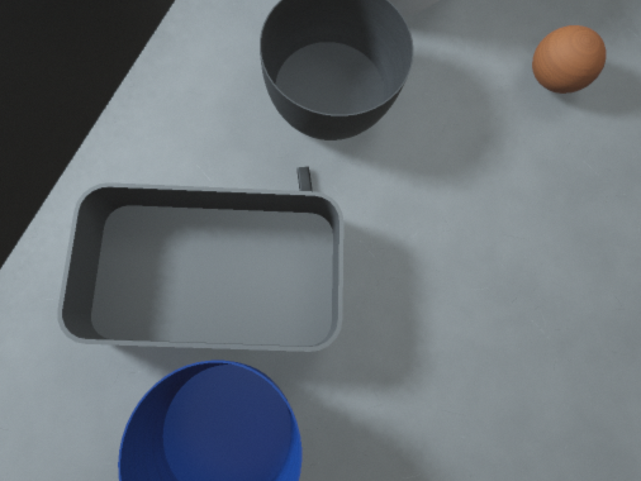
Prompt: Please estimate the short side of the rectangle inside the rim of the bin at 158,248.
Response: 13 cm.

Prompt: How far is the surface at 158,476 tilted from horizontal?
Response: 86 deg.

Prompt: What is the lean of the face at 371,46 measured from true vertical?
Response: 16 deg.

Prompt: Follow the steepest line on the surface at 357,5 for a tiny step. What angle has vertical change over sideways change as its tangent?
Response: 87 deg.

